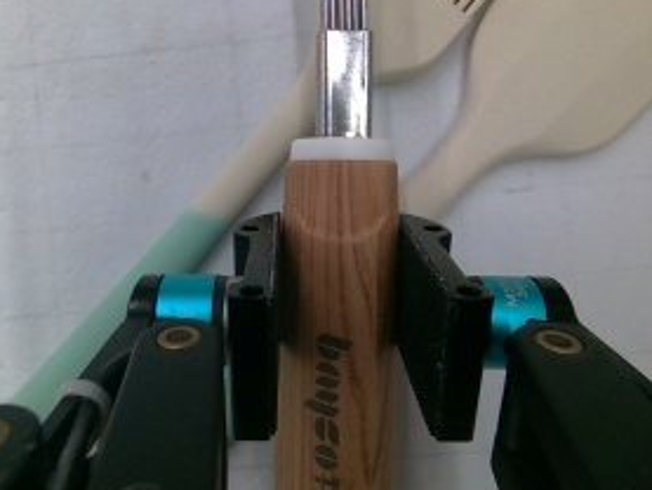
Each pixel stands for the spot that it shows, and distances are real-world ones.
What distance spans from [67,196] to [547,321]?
0.103 meters

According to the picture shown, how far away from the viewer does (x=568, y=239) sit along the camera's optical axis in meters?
0.119

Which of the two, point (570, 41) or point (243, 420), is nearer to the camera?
point (243, 420)

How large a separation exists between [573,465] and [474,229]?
0.232ft

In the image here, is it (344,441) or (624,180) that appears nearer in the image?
(344,441)

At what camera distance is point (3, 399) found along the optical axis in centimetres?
11.6

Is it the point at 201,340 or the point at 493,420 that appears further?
the point at 493,420

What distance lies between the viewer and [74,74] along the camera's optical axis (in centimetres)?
11.4

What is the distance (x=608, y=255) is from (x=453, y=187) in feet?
0.125

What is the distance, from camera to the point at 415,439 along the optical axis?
11.9 centimetres

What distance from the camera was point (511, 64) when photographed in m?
0.116

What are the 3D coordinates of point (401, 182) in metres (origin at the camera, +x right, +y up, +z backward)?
(0.017, 0.014, -0.117)

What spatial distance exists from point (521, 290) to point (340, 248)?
0.028 metres

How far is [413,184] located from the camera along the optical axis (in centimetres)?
11.6

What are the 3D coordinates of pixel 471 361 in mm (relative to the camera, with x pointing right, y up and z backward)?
(20, -16, -72)

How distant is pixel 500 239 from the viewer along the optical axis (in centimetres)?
11.8

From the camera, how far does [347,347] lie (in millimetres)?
83
